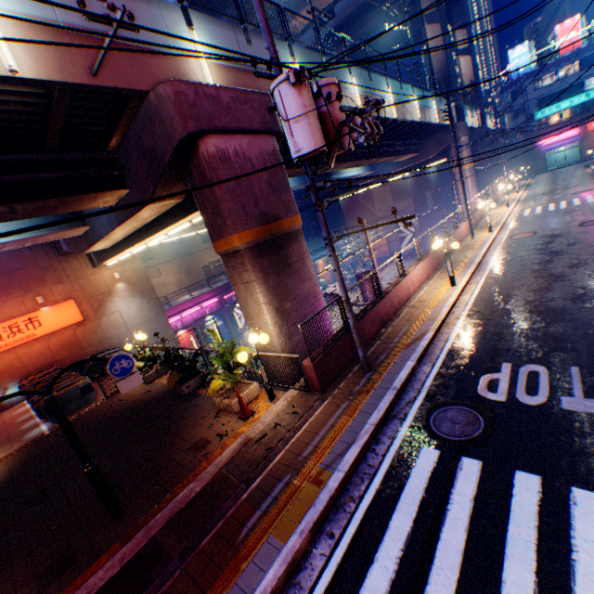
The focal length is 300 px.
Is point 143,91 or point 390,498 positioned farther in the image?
point 143,91

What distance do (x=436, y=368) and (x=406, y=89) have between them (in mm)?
22538

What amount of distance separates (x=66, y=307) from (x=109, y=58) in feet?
56.7

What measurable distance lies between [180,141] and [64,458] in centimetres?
1048

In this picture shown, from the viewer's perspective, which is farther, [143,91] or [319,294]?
[319,294]

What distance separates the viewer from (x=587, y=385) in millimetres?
6227

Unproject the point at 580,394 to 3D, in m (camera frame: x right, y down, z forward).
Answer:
(5.80, 2.00, 6.07)

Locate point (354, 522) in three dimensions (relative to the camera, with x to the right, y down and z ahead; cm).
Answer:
(98, 387, 508)

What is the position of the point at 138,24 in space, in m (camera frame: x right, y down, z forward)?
(-4.19, -7.22, 7.87)

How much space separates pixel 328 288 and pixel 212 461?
40739 millimetres

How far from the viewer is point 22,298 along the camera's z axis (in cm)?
1803

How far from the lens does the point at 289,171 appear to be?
1745cm

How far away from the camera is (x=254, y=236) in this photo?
9273mm

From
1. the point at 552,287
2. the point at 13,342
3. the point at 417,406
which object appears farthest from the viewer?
the point at 13,342

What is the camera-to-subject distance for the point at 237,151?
9.03 metres

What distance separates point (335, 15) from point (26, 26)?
38070mm

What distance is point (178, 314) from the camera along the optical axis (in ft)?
96.5

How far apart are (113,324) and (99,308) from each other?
1.44 meters

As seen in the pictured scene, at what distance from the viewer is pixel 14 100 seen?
6918 millimetres

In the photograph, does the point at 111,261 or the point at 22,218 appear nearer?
the point at 22,218

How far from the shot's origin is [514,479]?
4918 mm

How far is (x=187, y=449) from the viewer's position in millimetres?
7914

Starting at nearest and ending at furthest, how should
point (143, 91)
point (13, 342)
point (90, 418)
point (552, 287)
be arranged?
point (143, 91)
point (552, 287)
point (90, 418)
point (13, 342)
